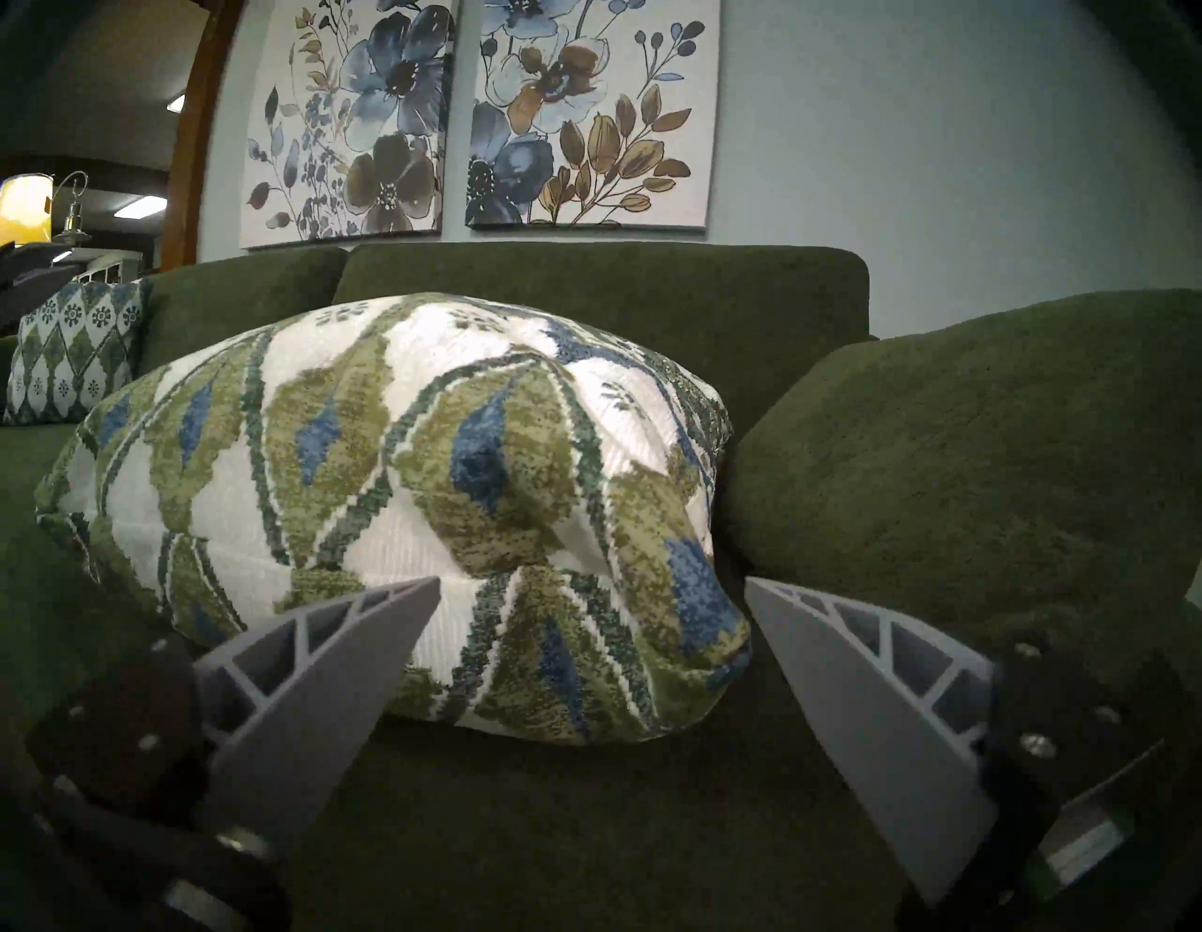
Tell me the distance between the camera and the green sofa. 0.178 m.
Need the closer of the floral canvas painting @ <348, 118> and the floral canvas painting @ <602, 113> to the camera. The floral canvas painting @ <602, 113>.
